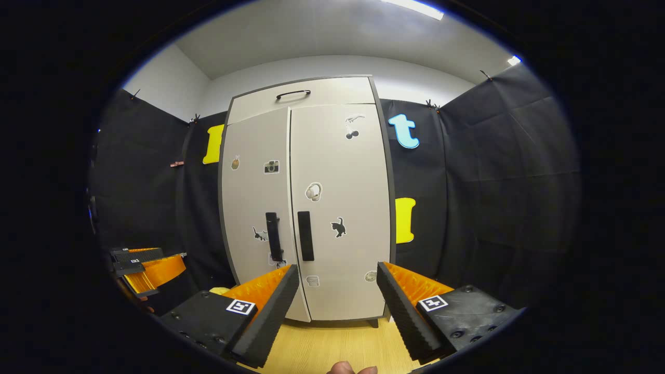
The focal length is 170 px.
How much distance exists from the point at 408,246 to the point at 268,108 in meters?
1.137

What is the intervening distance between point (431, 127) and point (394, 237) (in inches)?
42.75

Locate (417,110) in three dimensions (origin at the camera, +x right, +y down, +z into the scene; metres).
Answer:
(0.653, -0.704, 1.036)

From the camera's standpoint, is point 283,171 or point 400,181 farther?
point 400,181

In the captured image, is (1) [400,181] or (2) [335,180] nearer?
(2) [335,180]

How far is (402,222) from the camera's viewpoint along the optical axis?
3.219ft

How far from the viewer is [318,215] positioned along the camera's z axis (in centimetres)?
41.1

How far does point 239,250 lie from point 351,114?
1.846ft

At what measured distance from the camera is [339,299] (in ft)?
1.318

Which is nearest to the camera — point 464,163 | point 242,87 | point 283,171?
point 283,171

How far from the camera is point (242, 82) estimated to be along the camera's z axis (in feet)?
3.207

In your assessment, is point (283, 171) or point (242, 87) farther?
point (242, 87)

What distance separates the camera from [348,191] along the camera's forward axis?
419 mm

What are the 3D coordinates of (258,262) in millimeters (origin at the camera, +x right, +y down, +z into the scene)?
(-213, 228, 400)

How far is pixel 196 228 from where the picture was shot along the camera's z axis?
801 mm

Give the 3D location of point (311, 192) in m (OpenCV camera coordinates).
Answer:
(-0.054, 0.004, 0.415)

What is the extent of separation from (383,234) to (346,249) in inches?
4.23

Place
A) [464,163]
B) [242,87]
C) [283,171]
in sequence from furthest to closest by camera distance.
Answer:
[242,87] → [464,163] → [283,171]

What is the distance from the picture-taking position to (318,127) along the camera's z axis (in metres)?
0.431

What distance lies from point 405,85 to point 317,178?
1335 mm

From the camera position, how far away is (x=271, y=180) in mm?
401

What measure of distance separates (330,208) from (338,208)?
2.0 cm

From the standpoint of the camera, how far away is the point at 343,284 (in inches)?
15.92
